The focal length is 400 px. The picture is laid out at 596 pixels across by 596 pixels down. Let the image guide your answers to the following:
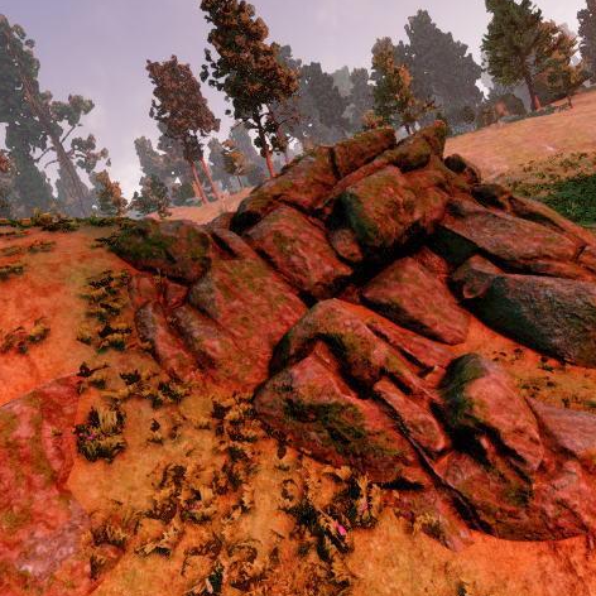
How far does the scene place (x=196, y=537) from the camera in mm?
4949

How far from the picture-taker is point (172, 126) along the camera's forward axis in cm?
6292

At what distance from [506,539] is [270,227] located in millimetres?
6327

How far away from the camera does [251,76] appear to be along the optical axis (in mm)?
36776

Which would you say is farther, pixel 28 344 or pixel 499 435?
pixel 28 344

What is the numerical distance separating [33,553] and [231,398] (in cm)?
296

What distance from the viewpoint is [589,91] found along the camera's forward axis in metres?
50.7

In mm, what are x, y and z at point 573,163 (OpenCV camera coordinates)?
(20370, -10090, 30956)

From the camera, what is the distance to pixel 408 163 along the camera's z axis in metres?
10.2

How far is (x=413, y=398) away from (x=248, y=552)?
2904 mm

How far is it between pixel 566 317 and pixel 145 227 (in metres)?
8.21

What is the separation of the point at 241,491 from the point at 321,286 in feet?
13.8

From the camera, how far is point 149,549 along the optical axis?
466 cm

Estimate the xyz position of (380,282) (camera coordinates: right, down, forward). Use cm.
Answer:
(177, -37, 897)

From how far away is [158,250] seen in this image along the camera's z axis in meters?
7.94

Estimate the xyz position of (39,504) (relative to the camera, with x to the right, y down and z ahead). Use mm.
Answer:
(-3058, 2423, 4704)

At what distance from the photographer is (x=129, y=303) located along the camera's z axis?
727 centimetres

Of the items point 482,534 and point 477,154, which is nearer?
point 482,534

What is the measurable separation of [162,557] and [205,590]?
2.02 feet

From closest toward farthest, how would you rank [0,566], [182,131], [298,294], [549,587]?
1. [0,566]
2. [549,587]
3. [298,294]
4. [182,131]

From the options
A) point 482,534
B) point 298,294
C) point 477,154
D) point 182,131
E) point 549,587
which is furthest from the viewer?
point 182,131

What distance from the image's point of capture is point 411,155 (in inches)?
403

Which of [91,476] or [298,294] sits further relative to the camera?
[298,294]
